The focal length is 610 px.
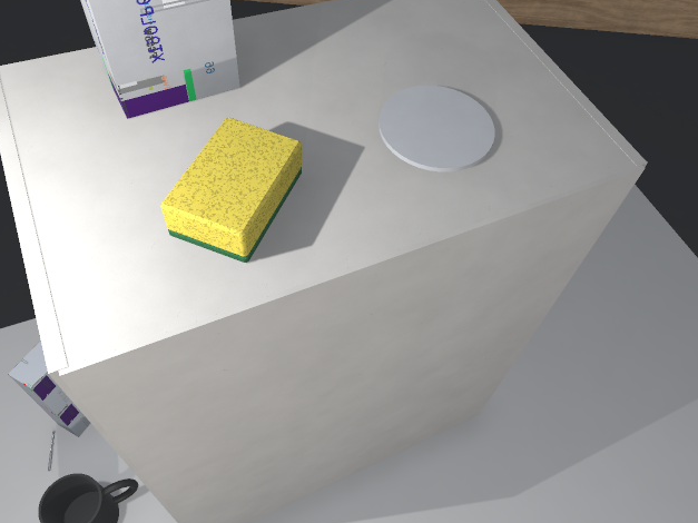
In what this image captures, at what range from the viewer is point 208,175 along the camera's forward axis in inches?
15.52

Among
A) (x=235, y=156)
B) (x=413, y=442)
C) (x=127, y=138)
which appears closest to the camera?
(x=235, y=156)

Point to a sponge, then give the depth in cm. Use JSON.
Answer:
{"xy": [233, 189], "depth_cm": 38.9}

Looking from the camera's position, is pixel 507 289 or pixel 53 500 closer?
pixel 507 289

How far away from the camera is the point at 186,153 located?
1.464ft

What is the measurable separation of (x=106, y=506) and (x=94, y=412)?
1.475ft

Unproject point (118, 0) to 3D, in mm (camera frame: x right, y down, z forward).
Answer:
(-144, -163, 388)

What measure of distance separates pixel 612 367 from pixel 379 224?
0.727m

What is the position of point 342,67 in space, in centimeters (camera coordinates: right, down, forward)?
(-0.5, -16.2, 51.0)

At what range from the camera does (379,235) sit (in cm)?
41.5

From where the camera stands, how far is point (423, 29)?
546mm

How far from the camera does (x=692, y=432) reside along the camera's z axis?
929 millimetres

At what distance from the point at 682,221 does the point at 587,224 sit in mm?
2114

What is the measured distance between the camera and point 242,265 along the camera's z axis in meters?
0.395

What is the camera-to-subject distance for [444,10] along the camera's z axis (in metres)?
0.565

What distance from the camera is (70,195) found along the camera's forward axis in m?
0.419

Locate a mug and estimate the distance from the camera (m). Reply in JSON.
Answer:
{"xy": [81, 503], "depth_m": 0.826}

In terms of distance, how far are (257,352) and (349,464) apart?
439 millimetres

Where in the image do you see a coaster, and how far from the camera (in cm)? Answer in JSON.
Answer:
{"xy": [436, 128], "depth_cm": 47.1}

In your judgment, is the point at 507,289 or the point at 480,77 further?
the point at 507,289
